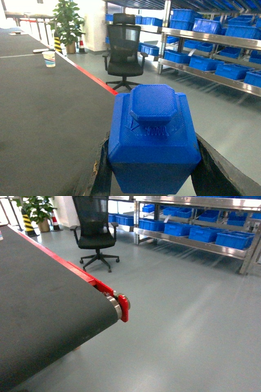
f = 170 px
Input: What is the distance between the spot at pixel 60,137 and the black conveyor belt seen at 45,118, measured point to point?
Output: Straight line: 12.4 cm.
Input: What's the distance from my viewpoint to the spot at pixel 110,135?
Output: About 8.3 cm from the camera.
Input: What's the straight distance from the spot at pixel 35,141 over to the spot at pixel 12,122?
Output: About 14.4 cm, straight-line.
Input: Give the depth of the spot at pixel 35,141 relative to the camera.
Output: I'd say 46.0 cm.
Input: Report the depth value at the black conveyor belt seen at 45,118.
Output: It's 56.1 cm away.
